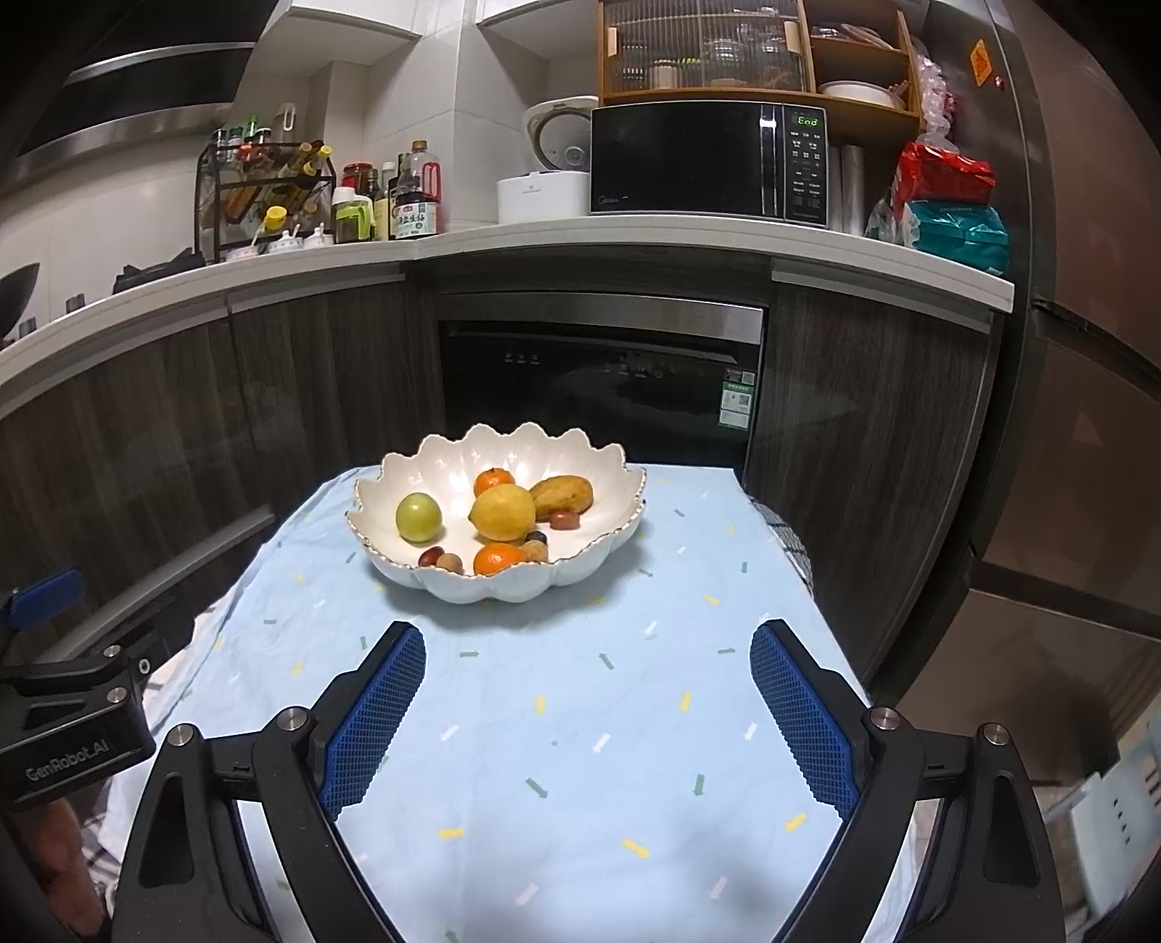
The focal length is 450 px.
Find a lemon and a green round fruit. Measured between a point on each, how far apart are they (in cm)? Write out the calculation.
Lemon: pixel (506, 508), depth ≈ 40.6 cm
Green round fruit: pixel (417, 515), depth ≈ 40.7 cm
Offset in the image plane ≈ 8.8 cm
Depth offset = 40.7 - 40.6 = 0.1 cm
Straight-line distance = √(offset in the image plane² + depth offset²) = √(8.8² + 0.1²) = 8.8 cm
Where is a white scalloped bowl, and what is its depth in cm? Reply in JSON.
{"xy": [445, 469], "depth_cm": 50.2}
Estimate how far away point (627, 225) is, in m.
0.519
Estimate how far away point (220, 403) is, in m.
0.476
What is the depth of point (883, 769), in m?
0.053
